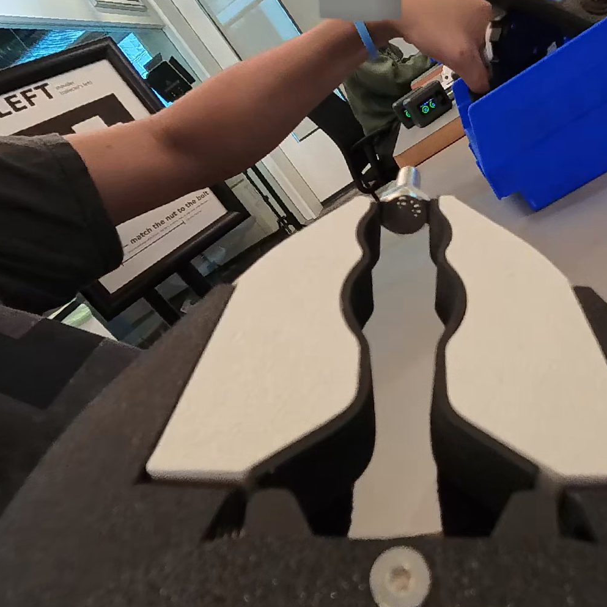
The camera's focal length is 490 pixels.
How far does the surface at (x=177, y=489) lie from the point of view of this shot?
=> 7.0 cm.
How far does the surface at (x=279, y=307) lie from the point of view of this shot?
=> 9.3 cm.
How far does the surface at (x=272, y=67) lie from the point of view of this shot?
=> 42.5 cm.
How far does the surface at (x=95, y=404) lie from the point of view of this shot?
=> 8.3 cm.
